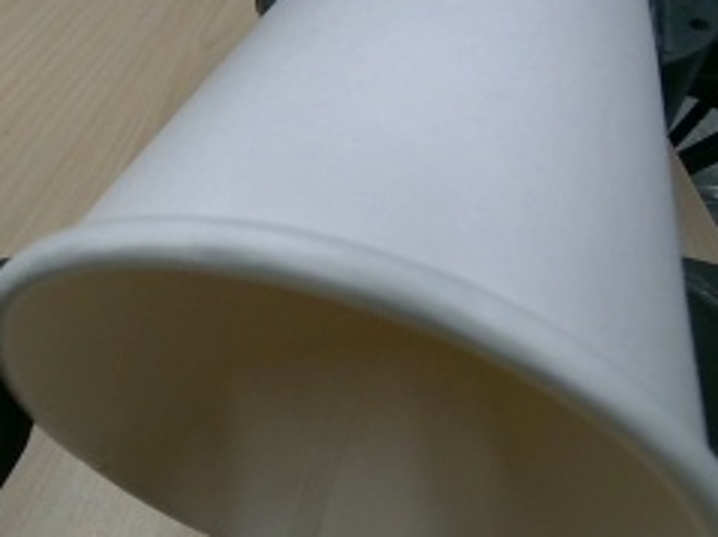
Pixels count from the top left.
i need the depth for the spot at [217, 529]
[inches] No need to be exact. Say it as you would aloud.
four inches
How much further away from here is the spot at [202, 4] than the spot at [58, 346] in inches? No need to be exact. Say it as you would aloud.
fourteen inches
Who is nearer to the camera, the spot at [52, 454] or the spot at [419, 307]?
the spot at [419, 307]
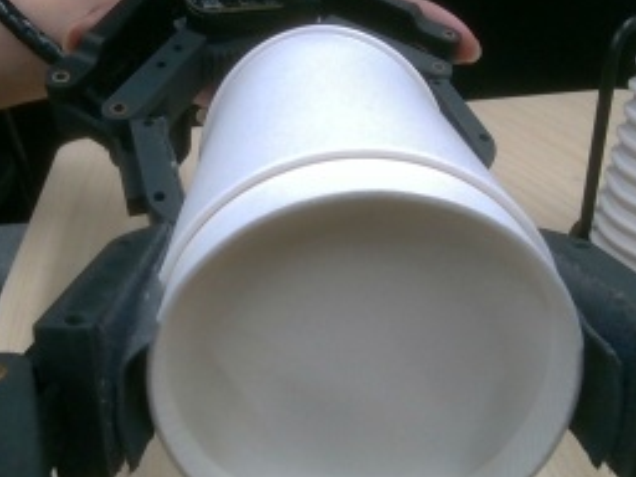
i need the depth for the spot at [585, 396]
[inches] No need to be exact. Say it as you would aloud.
three inches
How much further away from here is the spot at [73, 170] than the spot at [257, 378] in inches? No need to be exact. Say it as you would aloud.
fourteen inches
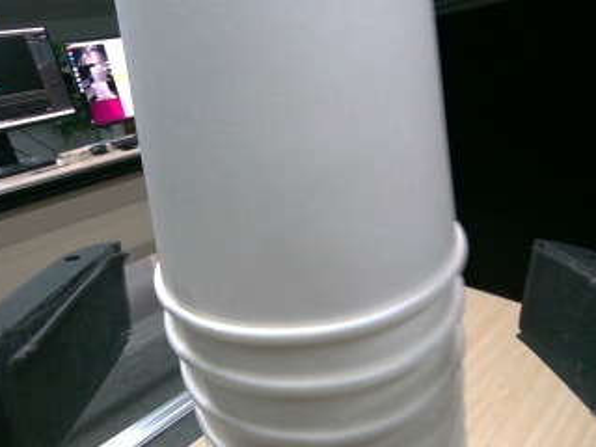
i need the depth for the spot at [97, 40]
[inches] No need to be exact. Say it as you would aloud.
sixty-seven inches
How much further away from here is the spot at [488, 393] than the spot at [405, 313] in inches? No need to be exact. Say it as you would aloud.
twelve inches
